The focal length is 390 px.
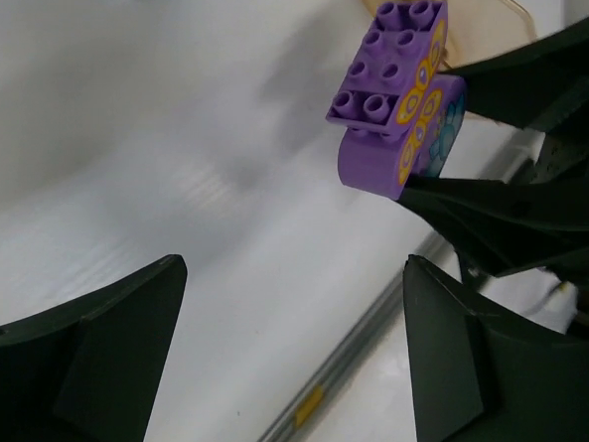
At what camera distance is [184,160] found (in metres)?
0.215

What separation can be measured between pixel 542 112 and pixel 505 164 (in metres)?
0.305

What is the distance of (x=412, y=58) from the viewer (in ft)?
0.527

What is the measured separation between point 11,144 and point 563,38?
0.247m

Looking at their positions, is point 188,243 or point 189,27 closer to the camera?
point 189,27

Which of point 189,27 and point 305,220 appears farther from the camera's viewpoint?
point 305,220

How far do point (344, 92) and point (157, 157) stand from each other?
0.335 feet

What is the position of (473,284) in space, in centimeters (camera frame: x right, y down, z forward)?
(22.2, 7.9, 48.0)

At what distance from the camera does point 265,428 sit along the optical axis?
31.4 cm

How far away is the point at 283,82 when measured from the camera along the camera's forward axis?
0.244 m

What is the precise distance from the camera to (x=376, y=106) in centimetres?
16.6

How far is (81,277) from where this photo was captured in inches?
7.66

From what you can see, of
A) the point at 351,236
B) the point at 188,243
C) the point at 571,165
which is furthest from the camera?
the point at 351,236

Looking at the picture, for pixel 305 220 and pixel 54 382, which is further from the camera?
pixel 305 220

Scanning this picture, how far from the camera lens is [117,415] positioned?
9.9cm

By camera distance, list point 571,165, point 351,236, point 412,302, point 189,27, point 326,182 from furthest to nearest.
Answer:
point 351,236
point 326,182
point 189,27
point 571,165
point 412,302

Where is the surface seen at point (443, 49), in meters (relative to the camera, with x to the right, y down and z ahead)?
(0.067, -0.078, 0.175)

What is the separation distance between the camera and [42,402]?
0.070 m

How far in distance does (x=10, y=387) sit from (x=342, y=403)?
34.8 cm

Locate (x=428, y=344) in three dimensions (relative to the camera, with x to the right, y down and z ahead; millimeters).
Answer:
(39, 36, 112)

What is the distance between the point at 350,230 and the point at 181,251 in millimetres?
146

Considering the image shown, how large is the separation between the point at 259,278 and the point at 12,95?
17.0 cm

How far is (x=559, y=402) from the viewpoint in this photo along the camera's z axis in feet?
0.174
